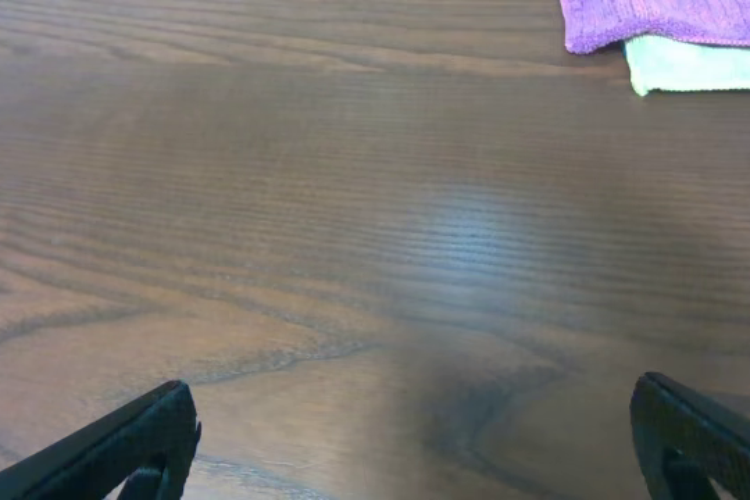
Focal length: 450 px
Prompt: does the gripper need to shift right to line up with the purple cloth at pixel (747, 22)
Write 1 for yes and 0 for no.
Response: 1

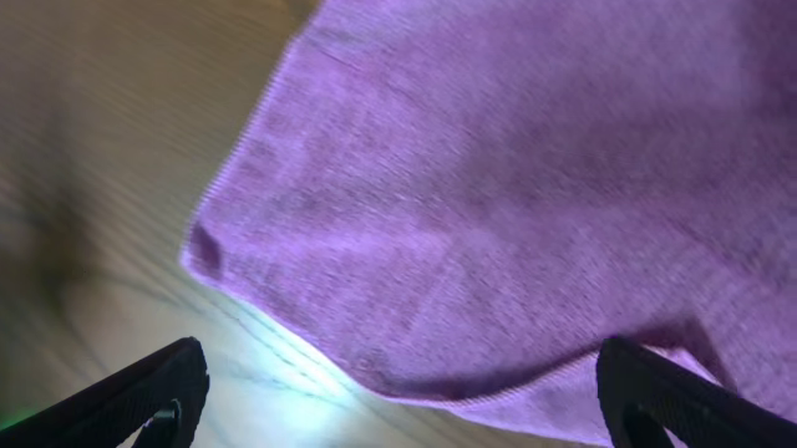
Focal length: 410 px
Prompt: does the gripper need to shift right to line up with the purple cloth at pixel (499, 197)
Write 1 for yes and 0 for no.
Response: 1

